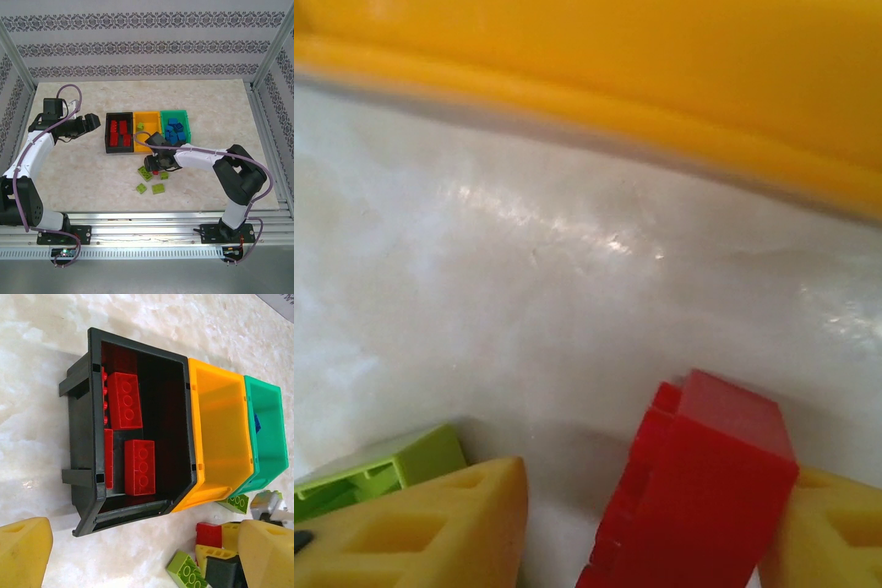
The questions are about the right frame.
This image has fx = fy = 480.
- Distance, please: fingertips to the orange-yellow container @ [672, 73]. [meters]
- 0.072 meters
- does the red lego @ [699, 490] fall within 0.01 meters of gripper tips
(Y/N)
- N
